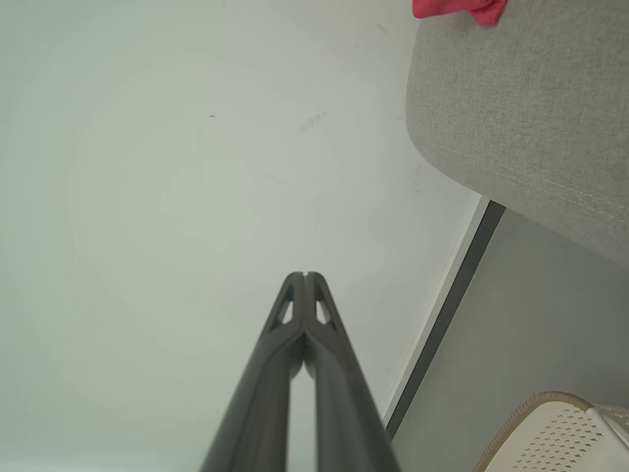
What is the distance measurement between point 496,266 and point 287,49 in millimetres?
585

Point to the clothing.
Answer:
[461, 7]

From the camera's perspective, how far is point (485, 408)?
2.065 ft

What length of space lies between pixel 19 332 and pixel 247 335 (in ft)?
1.616

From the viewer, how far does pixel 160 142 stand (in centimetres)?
55.3

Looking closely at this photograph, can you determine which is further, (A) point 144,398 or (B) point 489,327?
(A) point 144,398

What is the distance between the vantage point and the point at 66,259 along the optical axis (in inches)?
23.73

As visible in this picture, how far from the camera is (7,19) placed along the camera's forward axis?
454mm

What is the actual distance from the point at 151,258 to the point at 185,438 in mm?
565

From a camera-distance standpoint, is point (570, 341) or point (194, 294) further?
point (194, 294)

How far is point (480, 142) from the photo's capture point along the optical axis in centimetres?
27.4

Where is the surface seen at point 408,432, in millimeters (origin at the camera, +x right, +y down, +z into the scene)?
(267, 560, 866)

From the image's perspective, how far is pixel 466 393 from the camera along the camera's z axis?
68.6cm

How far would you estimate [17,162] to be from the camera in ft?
1.731

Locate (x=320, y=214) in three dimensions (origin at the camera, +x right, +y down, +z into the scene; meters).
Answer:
(0.009, -0.041, 0.635)

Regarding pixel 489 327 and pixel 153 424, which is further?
pixel 153 424

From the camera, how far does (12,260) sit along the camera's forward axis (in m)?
0.587

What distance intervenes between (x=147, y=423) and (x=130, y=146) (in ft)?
2.346
